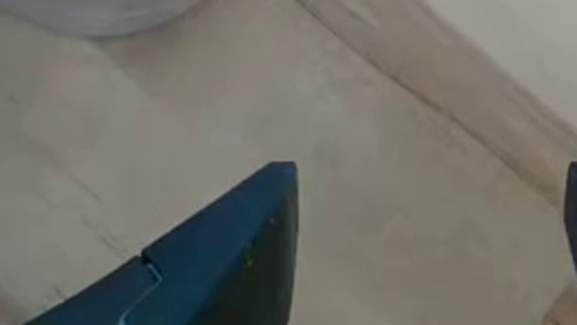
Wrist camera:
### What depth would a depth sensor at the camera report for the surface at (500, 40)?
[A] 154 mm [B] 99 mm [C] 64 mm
A

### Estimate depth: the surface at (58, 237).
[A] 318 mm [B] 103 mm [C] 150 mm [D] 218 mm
C

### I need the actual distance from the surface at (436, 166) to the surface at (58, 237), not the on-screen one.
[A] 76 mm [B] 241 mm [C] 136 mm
A

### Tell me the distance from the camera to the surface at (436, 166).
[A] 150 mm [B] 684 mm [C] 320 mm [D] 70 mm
A

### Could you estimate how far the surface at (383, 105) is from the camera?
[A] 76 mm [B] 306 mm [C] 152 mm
C

